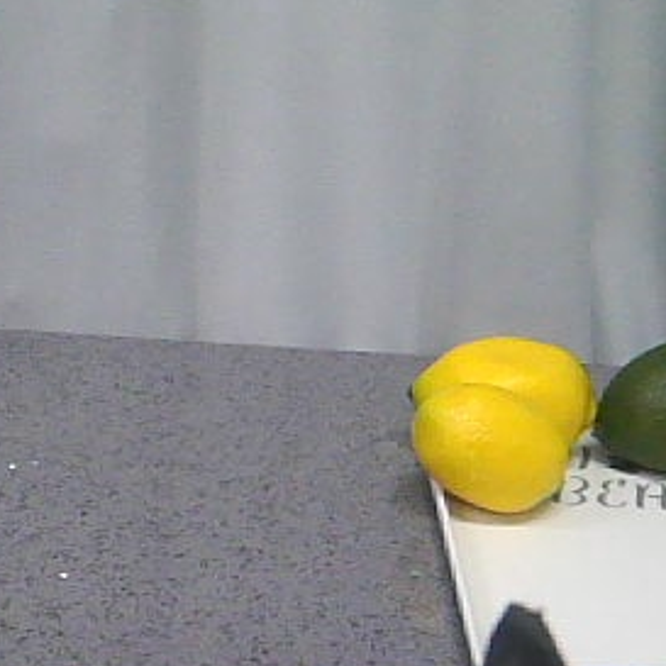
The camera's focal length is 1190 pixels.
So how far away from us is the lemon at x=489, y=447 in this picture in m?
About 0.544 metres
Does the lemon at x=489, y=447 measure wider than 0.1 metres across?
No
